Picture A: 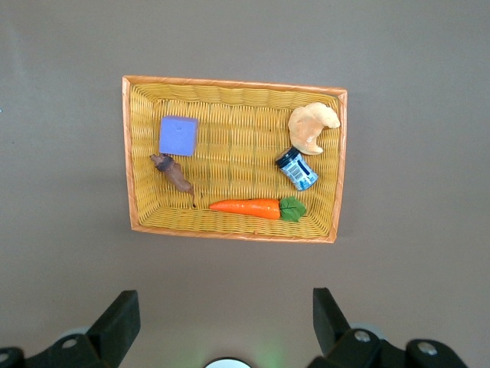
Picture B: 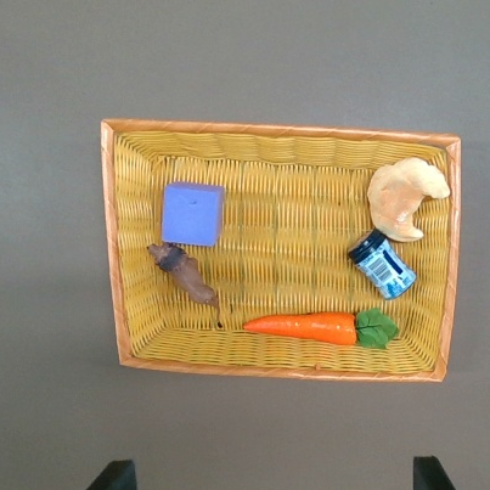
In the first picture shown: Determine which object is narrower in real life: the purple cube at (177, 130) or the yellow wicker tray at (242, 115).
the purple cube
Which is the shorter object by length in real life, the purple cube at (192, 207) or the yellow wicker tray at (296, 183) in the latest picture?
the purple cube
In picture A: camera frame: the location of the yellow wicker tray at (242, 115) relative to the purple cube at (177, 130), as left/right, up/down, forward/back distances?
113 mm right / 37 mm up / 48 mm forward
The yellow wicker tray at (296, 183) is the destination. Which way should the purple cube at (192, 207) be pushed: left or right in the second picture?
right
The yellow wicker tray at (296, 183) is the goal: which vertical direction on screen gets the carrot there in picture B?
up
